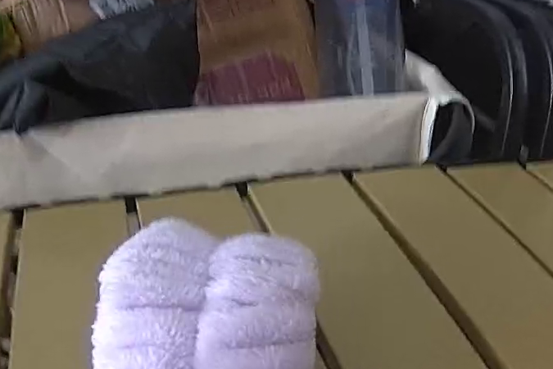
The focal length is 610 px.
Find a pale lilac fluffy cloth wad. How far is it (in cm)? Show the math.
Position in the image: (204, 328)
Opposite edges: (92, 335), (313, 361)
Apparent size = sqrt((313 - 92)^2 + (361 - 335)^2) = 223 px
Real size ≈ 5.2 cm
Distance = focal length * real size / apparent size = 610 * 5.2 / 223 = 14.2 cm
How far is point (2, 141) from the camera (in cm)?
33.5
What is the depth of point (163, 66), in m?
0.36
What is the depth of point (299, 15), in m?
0.45
